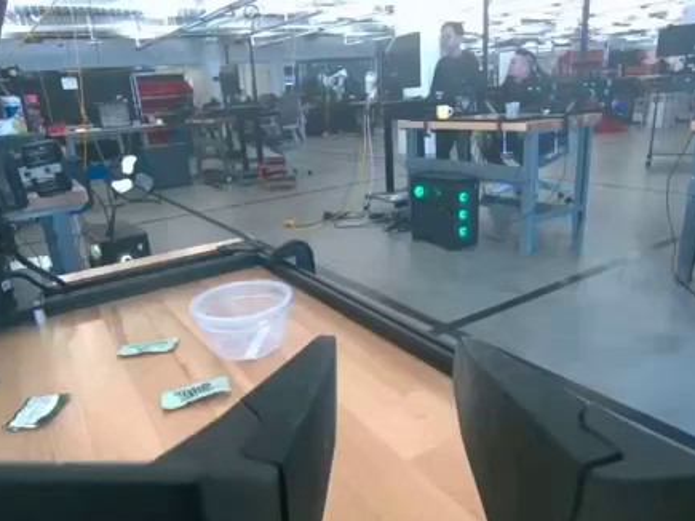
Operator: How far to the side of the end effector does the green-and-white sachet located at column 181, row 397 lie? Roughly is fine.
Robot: Left: 0.16 metres
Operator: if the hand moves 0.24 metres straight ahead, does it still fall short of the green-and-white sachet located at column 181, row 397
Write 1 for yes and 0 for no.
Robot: 1
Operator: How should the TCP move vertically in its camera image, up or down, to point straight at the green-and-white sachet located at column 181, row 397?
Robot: Down
